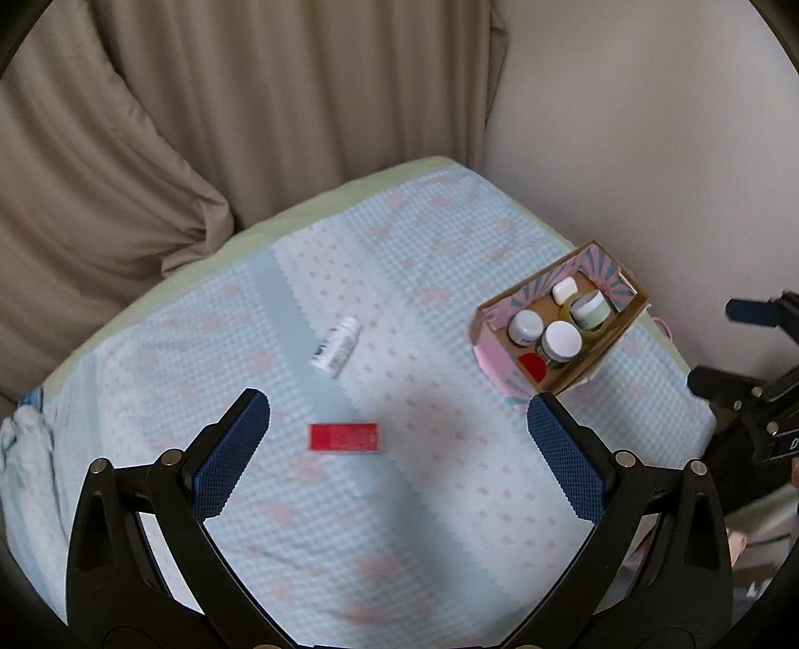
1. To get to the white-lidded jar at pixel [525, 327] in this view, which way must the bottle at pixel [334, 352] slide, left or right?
right
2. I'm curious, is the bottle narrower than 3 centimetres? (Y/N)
N
